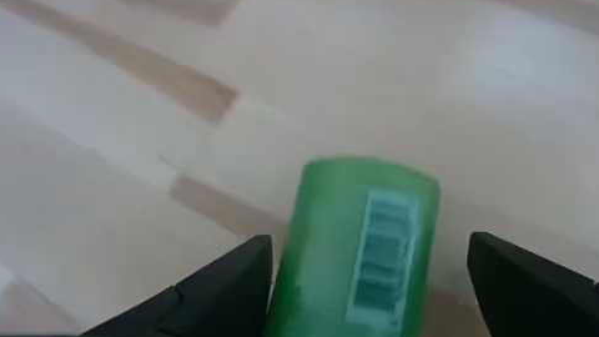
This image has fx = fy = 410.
**Question:** Pixel [80, 136] or pixel [482, 101]: which one is nearer the camera?
(a) pixel [80, 136]
(b) pixel [482, 101]
**Answer:** (b)

**Question:** Find the distance between pixel [365, 6] and the camera.
(a) 16.2 centimetres
(b) 29.7 centimetres
(c) 8.8 centimetres
**Answer:** (a)

**Question:** By what amount is pixel [347, 141] deeper than pixel [246, 331]?
(a) 2.1 centimetres
(b) 3.3 centimetres
(c) 1.3 centimetres
(d) 5.3 centimetres
**Answer:** (d)

**Question:** If I'm looking through this camera, how far away is pixel [174, 280]?
(a) 7.9 centimetres
(b) 34.9 centimetres
(c) 21.3 centimetres
(d) 12.9 centimetres
**Answer:** (d)

**Question:** Range to pixel [518, 307]?
(a) 11.2 centimetres
(b) 7.8 centimetres
(c) 5.4 centimetres
(d) 16.2 centimetres
**Answer:** (b)

**Question:** Any idea how far pixel [347, 141] is from pixel [80, 136]?
(a) 10.0 centimetres
(b) 3.6 centimetres
(c) 6.0 centimetres
**Answer:** (a)

